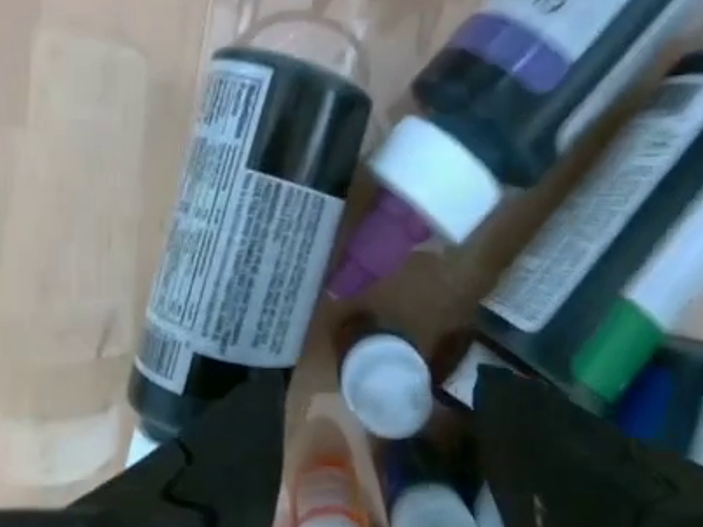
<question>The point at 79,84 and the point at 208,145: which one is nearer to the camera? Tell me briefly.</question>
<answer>Looks like the point at 208,145.</answer>
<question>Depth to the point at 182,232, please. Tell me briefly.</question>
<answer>Roughly 10.6 cm.</answer>
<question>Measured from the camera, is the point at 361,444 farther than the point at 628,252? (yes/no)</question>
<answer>Yes.</answer>
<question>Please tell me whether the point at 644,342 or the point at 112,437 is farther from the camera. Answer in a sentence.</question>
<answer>The point at 112,437 is deeper.</answer>
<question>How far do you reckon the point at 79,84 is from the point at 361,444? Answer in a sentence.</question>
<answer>That's roughly 11.5 cm.</answer>
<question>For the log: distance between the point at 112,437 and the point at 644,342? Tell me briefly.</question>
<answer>Around 12.9 cm, point to point.</answer>
